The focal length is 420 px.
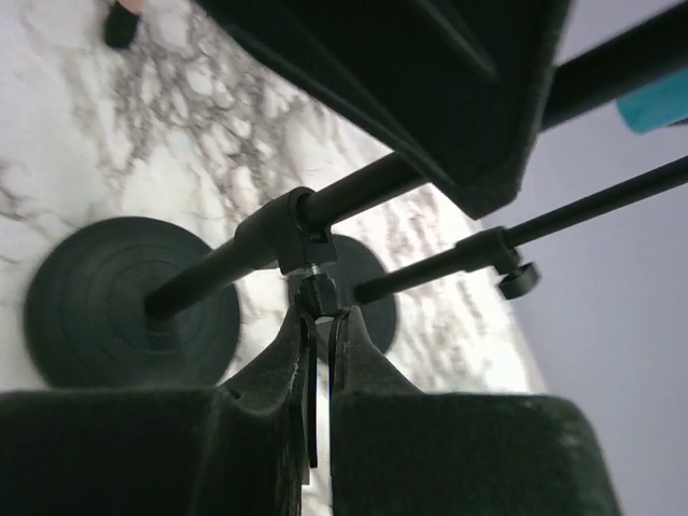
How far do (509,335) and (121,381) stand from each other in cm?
47.0

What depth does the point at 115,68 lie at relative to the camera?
0.28m

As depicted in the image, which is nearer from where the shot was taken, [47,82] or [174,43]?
[47,82]

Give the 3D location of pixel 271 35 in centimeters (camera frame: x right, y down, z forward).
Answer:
(-1.2, -3.8, 7.1)

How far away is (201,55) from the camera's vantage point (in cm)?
33.4

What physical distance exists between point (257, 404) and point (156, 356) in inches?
6.90

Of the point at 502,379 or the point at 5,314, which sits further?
the point at 502,379

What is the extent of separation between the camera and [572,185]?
0.51 m

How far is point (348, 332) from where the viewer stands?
0.371 feet

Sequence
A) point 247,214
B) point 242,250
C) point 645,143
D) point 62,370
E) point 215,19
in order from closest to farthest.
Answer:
point 215,19
point 242,250
point 62,370
point 247,214
point 645,143

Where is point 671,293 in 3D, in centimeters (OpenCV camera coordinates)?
(36.5, 4.0, 46.1)

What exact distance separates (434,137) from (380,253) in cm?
31.9

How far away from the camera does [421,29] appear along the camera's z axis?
0.07m

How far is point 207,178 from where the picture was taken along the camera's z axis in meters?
0.30

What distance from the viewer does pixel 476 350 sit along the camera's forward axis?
471 mm

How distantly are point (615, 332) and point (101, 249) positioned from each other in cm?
54.7

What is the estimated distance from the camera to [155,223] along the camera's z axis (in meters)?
0.24

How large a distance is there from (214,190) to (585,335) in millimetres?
482

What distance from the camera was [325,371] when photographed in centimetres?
31.3

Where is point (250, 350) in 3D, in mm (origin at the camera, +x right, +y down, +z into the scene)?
(-62, 61, 277)

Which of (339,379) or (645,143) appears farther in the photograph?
(645,143)

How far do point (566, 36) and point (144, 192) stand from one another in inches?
19.88

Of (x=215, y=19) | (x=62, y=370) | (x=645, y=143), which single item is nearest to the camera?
(x=215, y=19)
